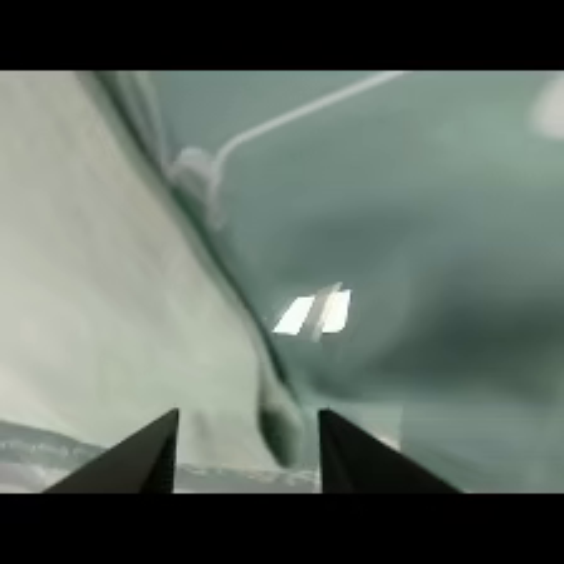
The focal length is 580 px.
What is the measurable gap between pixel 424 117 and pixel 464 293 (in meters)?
0.044

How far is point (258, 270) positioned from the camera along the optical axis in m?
0.164

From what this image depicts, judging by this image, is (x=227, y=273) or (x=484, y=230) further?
(x=227, y=273)

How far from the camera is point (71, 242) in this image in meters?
0.197

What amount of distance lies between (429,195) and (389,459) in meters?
0.069

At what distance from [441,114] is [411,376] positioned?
77 mm

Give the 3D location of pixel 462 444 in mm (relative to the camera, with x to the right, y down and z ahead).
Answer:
(65, 39, 172)

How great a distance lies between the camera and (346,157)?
127 millimetres

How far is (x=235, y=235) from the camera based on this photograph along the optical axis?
0.159m

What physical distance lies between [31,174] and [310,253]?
3.73 inches

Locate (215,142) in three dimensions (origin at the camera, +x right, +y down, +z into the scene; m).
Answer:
(-0.007, -0.042, 0.141)

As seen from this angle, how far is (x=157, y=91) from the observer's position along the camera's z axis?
140 millimetres

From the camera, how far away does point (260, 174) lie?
14.1cm

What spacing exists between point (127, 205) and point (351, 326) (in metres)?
0.075

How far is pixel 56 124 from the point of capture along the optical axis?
0.163 meters

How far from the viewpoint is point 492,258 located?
0.416 ft

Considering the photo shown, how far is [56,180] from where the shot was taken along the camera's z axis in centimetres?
17.9

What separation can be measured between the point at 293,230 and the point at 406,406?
6.6 cm

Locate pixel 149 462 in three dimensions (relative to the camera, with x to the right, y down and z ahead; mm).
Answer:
(-25, 39, 150)

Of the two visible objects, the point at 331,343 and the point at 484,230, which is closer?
the point at 484,230
